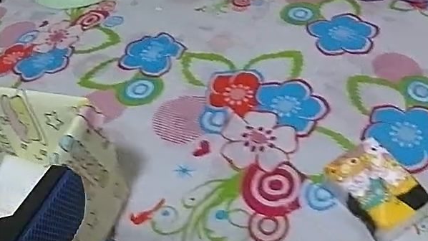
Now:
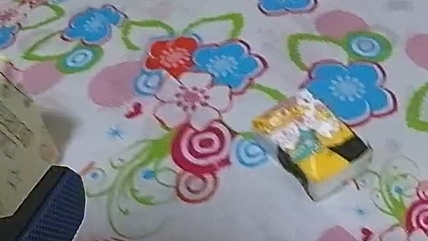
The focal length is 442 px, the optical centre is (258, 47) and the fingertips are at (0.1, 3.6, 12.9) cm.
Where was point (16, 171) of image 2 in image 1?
[94, 212]
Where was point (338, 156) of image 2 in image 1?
[404, 205]
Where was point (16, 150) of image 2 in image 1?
[94, 191]
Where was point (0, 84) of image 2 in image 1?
[83, 129]
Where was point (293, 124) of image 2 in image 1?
[363, 172]
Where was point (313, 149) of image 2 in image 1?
[382, 198]
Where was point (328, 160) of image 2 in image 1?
[396, 208]
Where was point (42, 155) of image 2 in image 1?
[115, 193]
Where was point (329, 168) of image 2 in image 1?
[397, 216]
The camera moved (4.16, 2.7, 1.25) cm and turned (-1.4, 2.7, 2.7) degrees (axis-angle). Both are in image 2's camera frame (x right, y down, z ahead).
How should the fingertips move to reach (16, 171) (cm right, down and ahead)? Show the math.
Same point in image 1: (94, 212)
Lens distortion: too large to triangulate
Depth by eye ≈ 24.8 cm
Right of the camera ≈ -15.8 cm
Down from the camera ≈ 8.0 cm
Offset = (right, down, depth) − fingertips = (-15.8, 8.0, 24.8) − (0.1, 3.6, 12.9) = (-15.9, 4.4, 11.9) cm
Between the fingers? no
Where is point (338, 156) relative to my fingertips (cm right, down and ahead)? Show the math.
Same point in image 1: (404, 205)
Lens distortion: too large to triangulate
Depth by eye ≈ 27.2 cm
Right of the camera ≈ 5.1 cm
Down from the camera ≈ 6.9 cm
Offset = (right, down, depth) − fingertips = (5.1, 6.9, 27.2) − (0.1, 3.6, 12.9) = (5.0, 3.3, 14.3) cm
Between the fingers? no
